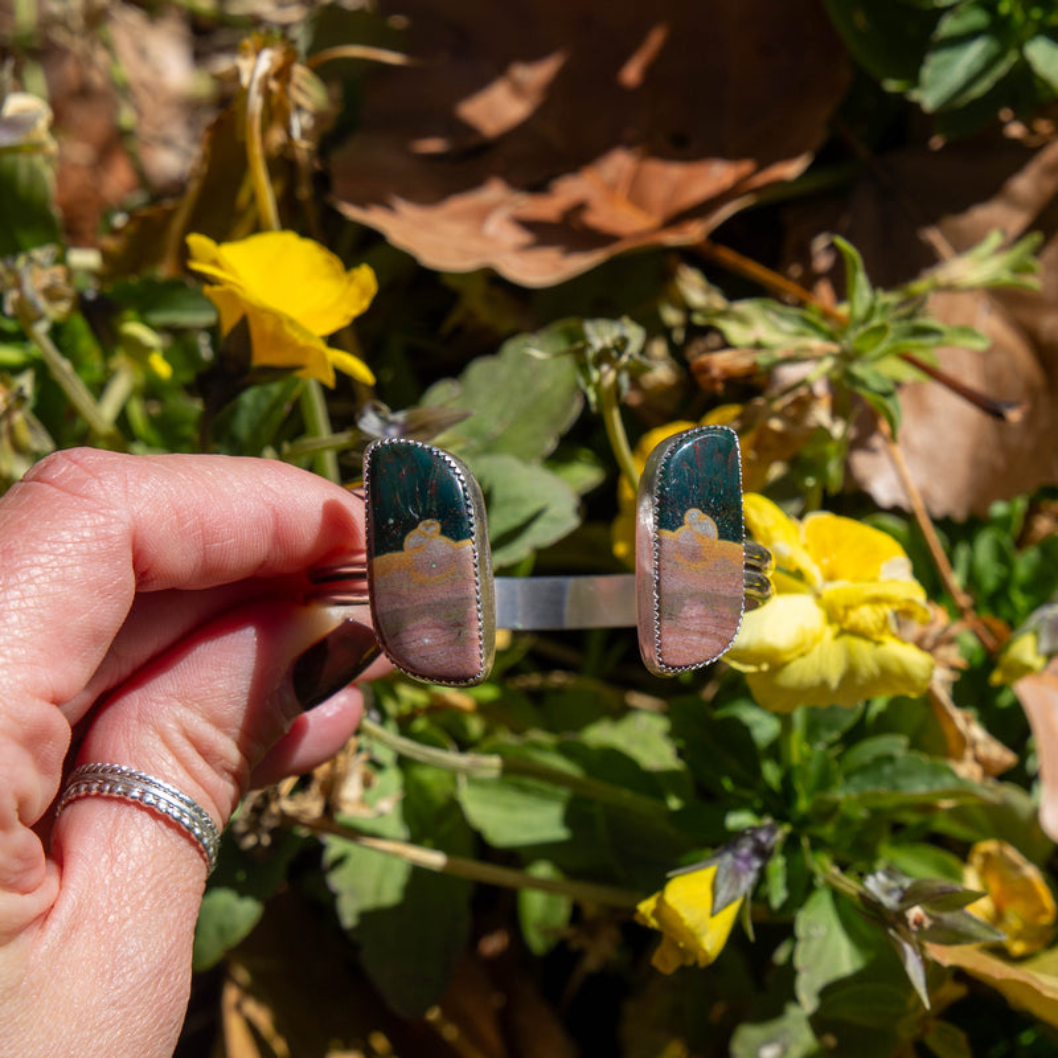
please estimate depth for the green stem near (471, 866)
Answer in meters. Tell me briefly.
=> Somewhere near 0.261 m.
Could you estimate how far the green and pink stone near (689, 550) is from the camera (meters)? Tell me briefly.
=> 0.196 m.
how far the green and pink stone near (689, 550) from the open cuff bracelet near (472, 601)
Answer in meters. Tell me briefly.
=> I'd say 0.027 m.
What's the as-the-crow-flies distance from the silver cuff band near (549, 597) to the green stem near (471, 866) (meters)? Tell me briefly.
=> About 0.063 m.
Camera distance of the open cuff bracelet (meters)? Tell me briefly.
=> Its depth is about 0.195 m.
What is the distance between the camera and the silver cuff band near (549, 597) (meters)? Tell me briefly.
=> The silver cuff band near (549, 597) sits about 0.219 m away.
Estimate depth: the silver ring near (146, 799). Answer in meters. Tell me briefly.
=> Approximately 0.205 m.
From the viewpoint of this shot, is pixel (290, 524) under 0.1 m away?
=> No.
